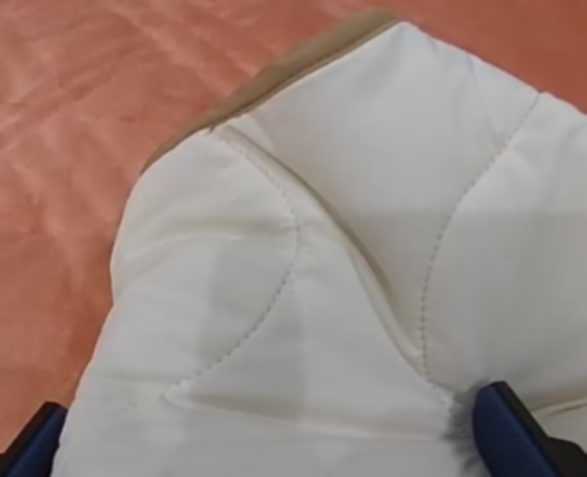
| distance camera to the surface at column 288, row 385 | 0.10 m |
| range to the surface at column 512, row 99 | 0.11 m |
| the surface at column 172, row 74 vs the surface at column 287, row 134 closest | the surface at column 287, row 134 |
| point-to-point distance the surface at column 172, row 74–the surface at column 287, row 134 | 0.13 m |
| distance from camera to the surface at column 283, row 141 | 0.12 m |
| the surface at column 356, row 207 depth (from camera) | 0.11 m |
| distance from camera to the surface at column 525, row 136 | 0.10 m |
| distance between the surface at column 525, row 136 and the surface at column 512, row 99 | 0.01 m |
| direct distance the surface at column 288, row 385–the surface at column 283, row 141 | 0.06 m |
